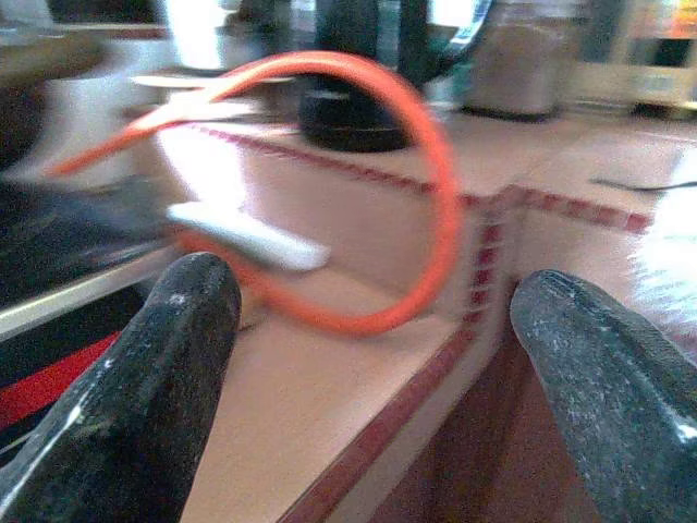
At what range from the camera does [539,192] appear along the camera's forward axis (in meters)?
0.35

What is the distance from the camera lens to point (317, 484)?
236 mm

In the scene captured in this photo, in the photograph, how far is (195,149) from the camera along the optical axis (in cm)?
51.7

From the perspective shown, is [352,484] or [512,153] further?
[512,153]

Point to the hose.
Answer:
(437, 197)

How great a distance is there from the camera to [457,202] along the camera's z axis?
11.16 inches

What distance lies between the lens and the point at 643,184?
1.190ft

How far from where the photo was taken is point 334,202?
1.326 ft

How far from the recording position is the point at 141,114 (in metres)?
0.55

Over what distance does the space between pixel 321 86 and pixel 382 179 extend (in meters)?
0.11

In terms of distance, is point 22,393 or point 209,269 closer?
point 209,269

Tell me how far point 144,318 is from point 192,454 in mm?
24

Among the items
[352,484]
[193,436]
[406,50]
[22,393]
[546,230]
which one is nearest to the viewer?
[193,436]

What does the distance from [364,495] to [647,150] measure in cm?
43.9

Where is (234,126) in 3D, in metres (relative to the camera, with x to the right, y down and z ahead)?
(-0.135, -0.155, 0.496)

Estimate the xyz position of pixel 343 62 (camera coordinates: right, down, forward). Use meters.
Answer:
(-0.008, -0.153, 0.333)

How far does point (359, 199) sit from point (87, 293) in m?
0.22

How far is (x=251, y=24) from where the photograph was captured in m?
0.48
